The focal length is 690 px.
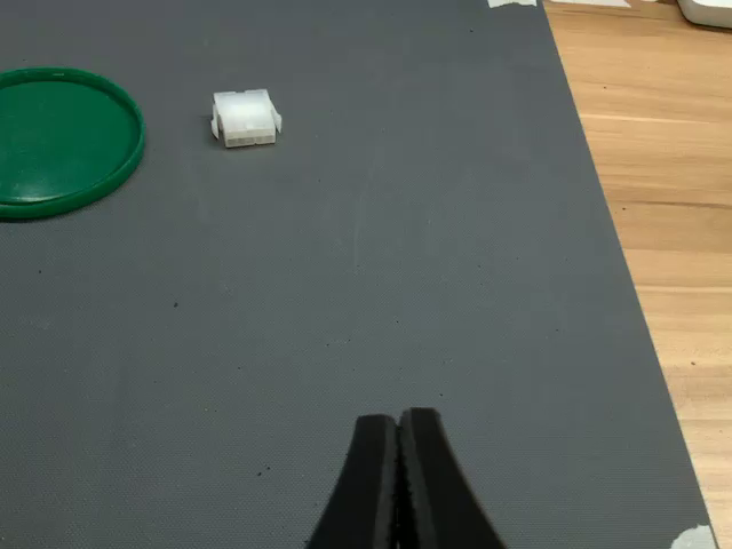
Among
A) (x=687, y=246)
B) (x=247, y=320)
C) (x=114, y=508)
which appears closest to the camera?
(x=114, y=508)

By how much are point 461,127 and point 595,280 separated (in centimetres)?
10.0

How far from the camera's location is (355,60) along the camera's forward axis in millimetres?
358

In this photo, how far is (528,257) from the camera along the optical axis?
293 millimetres

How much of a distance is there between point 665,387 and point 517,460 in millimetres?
69

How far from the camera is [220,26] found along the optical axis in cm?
36.1

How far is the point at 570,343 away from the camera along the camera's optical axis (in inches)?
10.60

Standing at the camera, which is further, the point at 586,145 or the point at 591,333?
the point at 586,145

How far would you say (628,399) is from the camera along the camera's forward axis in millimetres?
258

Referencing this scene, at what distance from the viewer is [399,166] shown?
12.46 inches

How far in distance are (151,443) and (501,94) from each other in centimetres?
23.9

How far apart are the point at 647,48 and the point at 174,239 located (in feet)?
0.948

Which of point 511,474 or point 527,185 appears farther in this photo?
point 527,185

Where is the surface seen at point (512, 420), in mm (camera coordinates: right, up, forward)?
(52, -52, 247)

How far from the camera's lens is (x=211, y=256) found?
0.275 m

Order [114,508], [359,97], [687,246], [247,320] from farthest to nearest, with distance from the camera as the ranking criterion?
[359,97]
[687,246]
[247,320]
[114,508]

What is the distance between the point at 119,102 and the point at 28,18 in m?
0.082

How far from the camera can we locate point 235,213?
0.949 feet

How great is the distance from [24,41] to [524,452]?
0.969 ft

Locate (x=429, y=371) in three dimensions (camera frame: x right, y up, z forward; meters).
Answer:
(0.023, -0.036, 0.255)

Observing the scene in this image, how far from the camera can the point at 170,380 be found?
242 millimetres

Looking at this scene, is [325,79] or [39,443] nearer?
[39,443]

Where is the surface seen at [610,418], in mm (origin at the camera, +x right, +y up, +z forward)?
(88, -52, 252)
